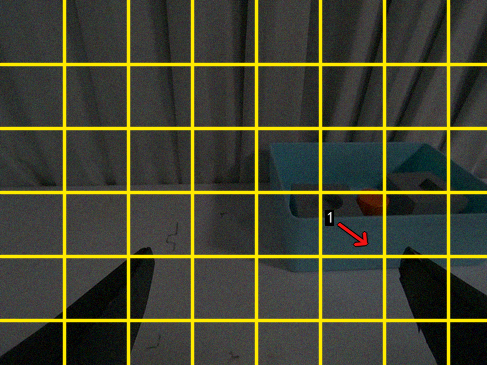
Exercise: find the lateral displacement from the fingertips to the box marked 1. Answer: Right: 6.0 in.
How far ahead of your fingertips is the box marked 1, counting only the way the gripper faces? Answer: ~9.1 in.
